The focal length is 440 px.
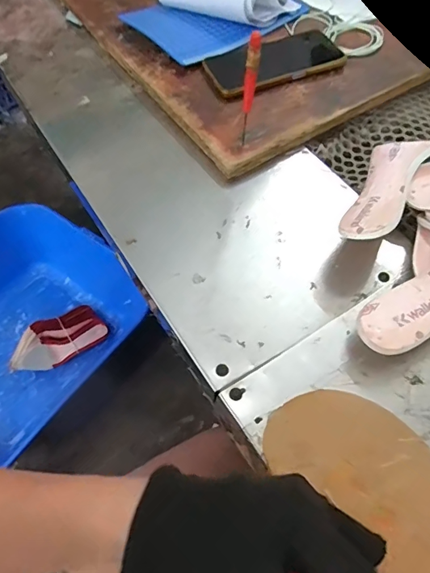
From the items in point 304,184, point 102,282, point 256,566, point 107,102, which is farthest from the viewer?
point 102,282

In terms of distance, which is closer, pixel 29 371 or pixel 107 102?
pixel 107 102

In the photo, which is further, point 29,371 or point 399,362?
point 29,371

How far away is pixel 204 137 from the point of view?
0.480m

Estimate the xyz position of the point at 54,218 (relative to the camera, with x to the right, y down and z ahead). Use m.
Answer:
(-0.428, -0.182, 1.173)

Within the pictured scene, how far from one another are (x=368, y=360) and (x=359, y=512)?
0.114m

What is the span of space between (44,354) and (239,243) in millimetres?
822

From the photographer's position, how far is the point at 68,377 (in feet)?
3.607

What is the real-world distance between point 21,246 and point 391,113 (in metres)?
0.986

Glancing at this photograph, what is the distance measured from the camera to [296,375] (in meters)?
0.357

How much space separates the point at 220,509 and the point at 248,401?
134 mm

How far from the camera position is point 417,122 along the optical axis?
53.2 centimetres

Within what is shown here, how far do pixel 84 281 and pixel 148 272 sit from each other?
2.855ft

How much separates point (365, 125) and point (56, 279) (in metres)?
0.964

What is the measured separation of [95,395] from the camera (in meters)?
1.057

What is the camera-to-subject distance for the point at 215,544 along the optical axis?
0.210 m

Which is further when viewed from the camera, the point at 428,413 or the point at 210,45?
the point at 210,45

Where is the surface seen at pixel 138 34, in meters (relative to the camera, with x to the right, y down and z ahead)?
(-0.102, -0.333, 0.584)

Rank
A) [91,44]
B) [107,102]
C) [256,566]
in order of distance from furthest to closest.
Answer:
[91,44] > [107,102] > [256,566]

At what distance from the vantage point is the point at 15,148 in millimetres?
1485

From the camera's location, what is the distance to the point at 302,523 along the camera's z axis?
21.2 cm

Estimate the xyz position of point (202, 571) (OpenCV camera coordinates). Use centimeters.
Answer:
(-0.6, 13.3, 20.6)

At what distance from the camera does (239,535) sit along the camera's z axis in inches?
8.34
